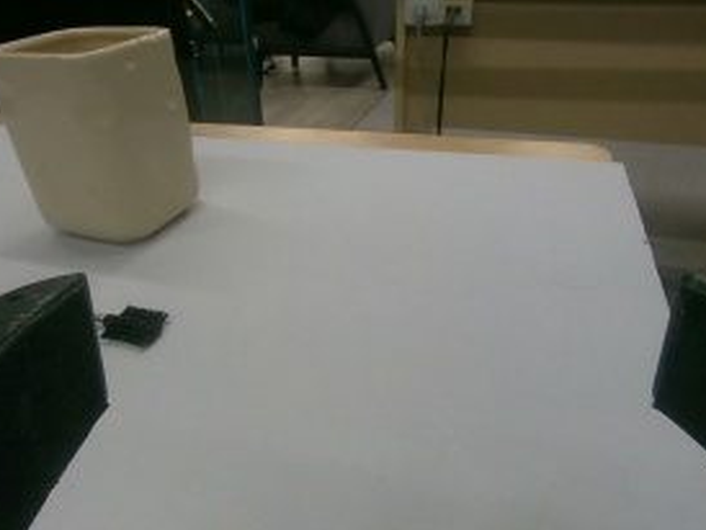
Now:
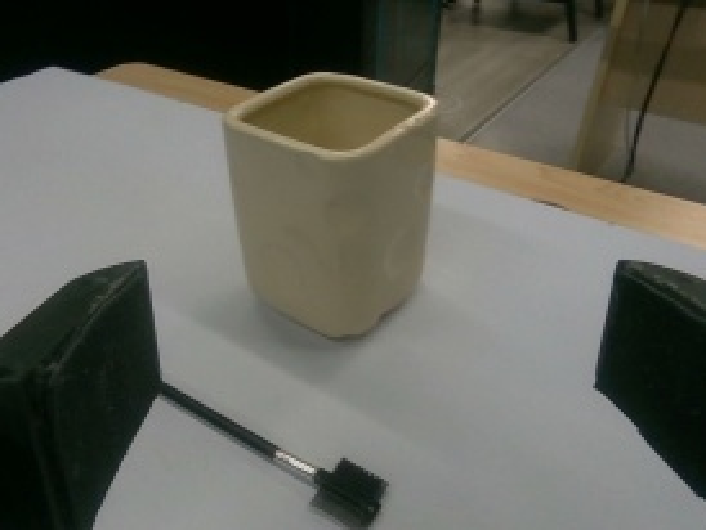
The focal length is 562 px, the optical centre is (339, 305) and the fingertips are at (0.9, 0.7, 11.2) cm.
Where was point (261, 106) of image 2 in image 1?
[20, 48]
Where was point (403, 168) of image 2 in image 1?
[147, 78]
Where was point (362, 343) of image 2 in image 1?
[149, 244]
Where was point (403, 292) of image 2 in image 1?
[182, 201]
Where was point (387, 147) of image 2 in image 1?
[122, 52]
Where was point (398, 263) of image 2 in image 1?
[166, 167]
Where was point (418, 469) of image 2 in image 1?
[197, 303]
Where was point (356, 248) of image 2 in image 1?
[118, 144]
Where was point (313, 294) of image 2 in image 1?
[94, 200]
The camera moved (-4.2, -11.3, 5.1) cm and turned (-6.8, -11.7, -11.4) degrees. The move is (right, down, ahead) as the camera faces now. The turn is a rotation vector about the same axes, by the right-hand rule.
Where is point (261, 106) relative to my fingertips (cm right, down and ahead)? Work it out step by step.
In image 1: (20, 48)
Lens distortion: small
Corrected for the turn = (20, 48) rotated by (6.8, 11.7, 11.4) degrees = (202, -60)
Parallax in y = -60 − 106 = -166 px
Pixels from centre = -60 − 305 = -365 px
Depth = (focal length × move down − pixels from centre × move ahead) / parallax = (562 × (-11.3) − (-365) × 5.1) / (-166) = (-6350.6 − (-1861.5)) / (-166) = -4489.1 / (-166) = 27.0 cm
Right of the camera = (x − centre x) × depth / focal length = (261 − 339) × 27.0 / 562 = -3.7 cm
Down from the camera = (y − centre y) × depth / focal length = (106 − 305) × 27.0 / 562 = -9.6 cm
Offset = (right, down, depth) − fingertips = (-3.7, -9.6, 27.0) − (0.9, 0.7, 11.2) = (-4.6, -10.3, 15.8) cm
Is that point where the fingertips would close? no
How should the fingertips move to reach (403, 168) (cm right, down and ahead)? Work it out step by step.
In image 1: (147, 78)
Lens distortion: small
Corrected for the turn = (147, 78) rotated by (6.8, 11.7, 11.4) degrees = (316, -16)
Parallax in y = -16 − 168 = -184 px
Pixels from centre = -16 − 305 = -321 px
Depth = (focal length × move down − pixels from centre × move ahead) / parallax = (562 × (-11.3) − (-321) × 5.1) / (-184) = (-6350.6 − (-1637.1)) / (-184) = -4713.5 / (-184) = 25.6 cm
Right of the camera = (x − centre x) × depth / focal length = (403 − 339) × 25.6 / 562 = 2.9 cm
Down from the camera = (y − centre y) × depth / focal length = (168 − 305) × 25.6 / 562 = -6.2 cm
Offset = (right, down, depth) − fingertips = (2.9, -6.2, 25.6) − (0.9, 0.7, 11.2) = (2.0, -6.9, 14.4) cm
Is that point where the fingertips would close? no
